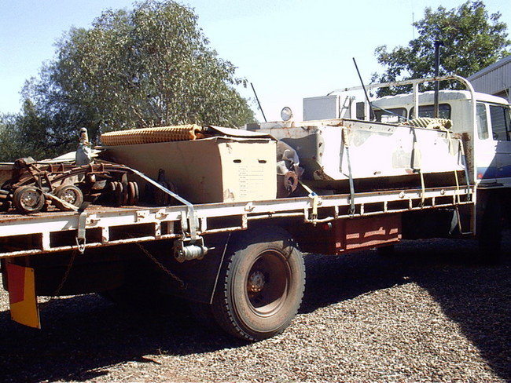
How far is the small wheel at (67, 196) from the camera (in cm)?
410.5
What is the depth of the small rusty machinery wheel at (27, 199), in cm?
378.7
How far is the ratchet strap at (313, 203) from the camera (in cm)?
515.2
